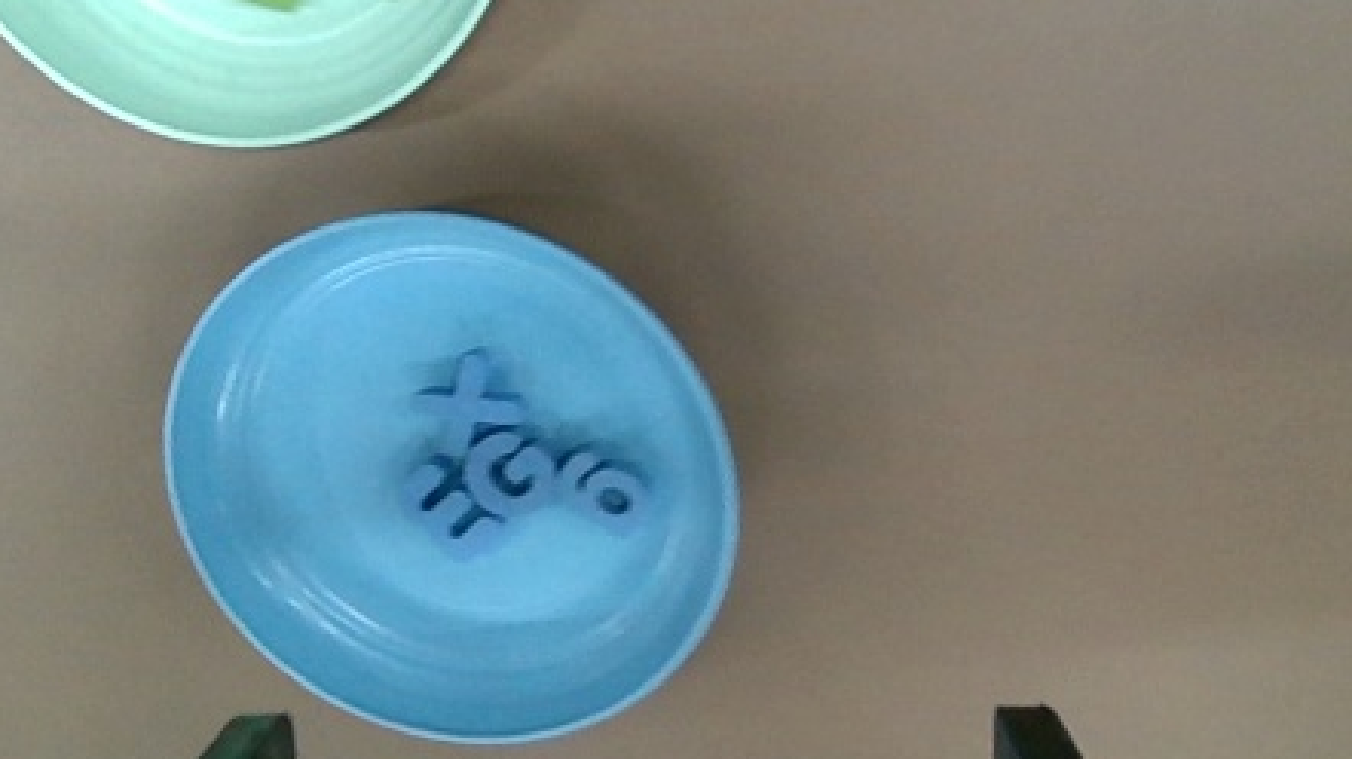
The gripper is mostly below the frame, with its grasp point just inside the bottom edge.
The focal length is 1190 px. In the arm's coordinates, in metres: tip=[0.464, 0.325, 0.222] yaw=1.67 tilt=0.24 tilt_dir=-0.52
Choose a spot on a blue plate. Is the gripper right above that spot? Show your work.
Blue plate: pixel (454, 472)
Spot straight below the gripper: (787, 259)
Gap right in the image ≈ -0.117 m
Gap up in the image ≈ -0.079 m
Image right, in the arm's axes = (cos(yaw), sin(yaw)) = (cos(1.67), sin(1.67)) = (-0.099, 0.995)
Image up, in the arm's axes = (-sin(yaw), cos(yaw)) = (-0.995, -0.099)
Move = gap right · image right + gap up · image up = -0.117 · (-0.099, 0.995) + (-0.079) · (-0.995, -0.099) = (0.090, -0.109) m
Goal = tip + move = (0.464, 0.325) + (0.090, -0.109) = (0.554, 0.216) m
Distance to move = √(0.090² + (-0.109)²) = 0.141 m
Lined up (within 0.02 m)? 0.141 ≥ 0.02, so no
